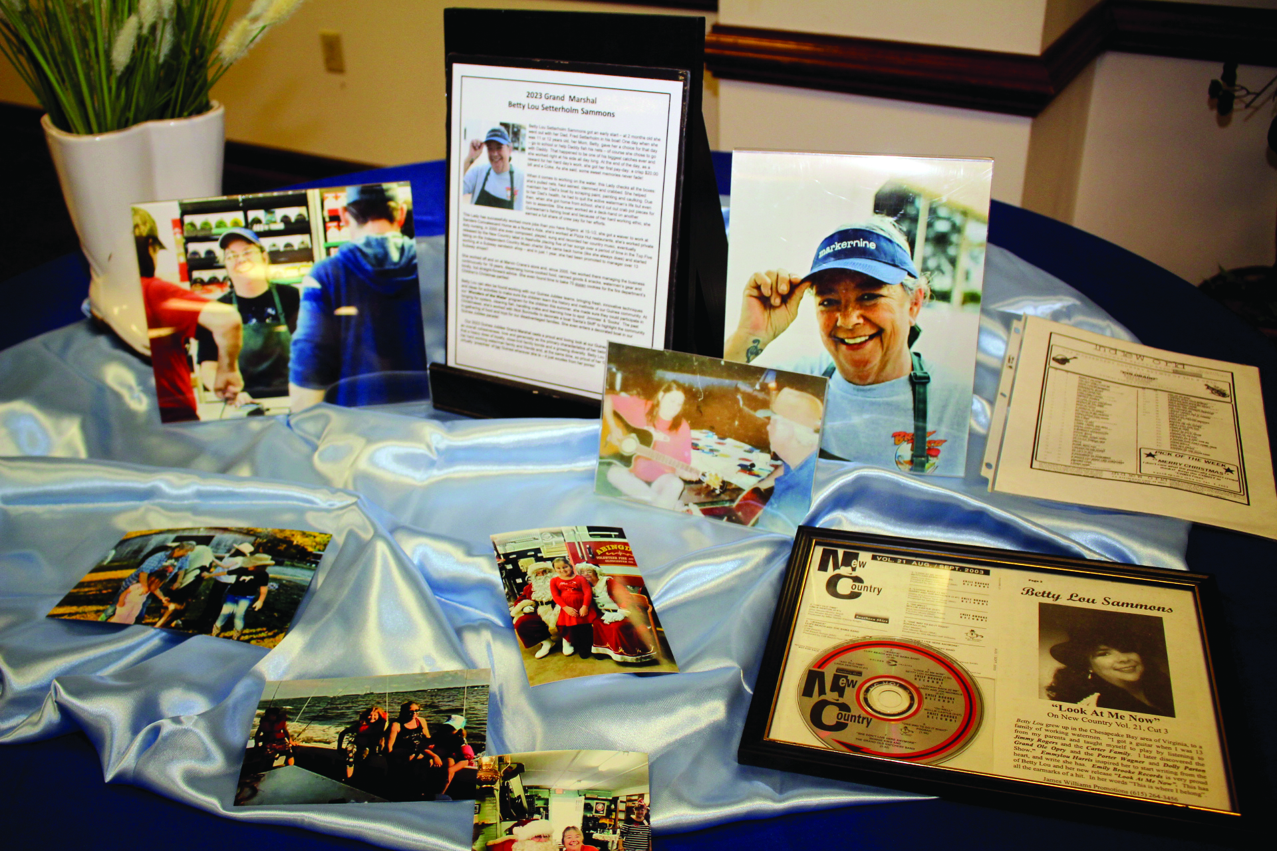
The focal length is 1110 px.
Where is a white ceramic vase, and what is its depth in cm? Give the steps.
Location: (126, 185)
Endpoints: (95, 313), (163, 119)
Apparent size = sqrt((163 - 95)^2 + (313 - 119)^2) = 206 px
True size ≈ 18.8 cm
Depth = focal length * true size / apparent size = 1110 * 18.8 / 206 = 101.3 cm
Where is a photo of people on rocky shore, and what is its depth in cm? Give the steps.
Location: (202, 582)
Endpoints: (48, 613), (314, 572)
Apparent size = sqrt((314 - 48)^2 + (613 - 572)^2) = 269 px
True size ≈ 19.0 cm
Depth = focal length * true size / apparent size = 1110 * 19.0 / 269 = 78.4 cm
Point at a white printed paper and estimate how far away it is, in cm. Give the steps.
Location: (559, 221)
Endpoints: (539, 384), (577, 73)
Apparent size = sqrt((577 - 539)^2 + (384 - 73)^2) = 313 px
True size ≈ 26.5 cm
Depth = focal length * true size / apparent size = 1110 * 26.5 / 313 = 94.0 cm
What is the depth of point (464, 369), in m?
1.002
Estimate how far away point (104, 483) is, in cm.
87.0
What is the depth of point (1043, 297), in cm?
105.5
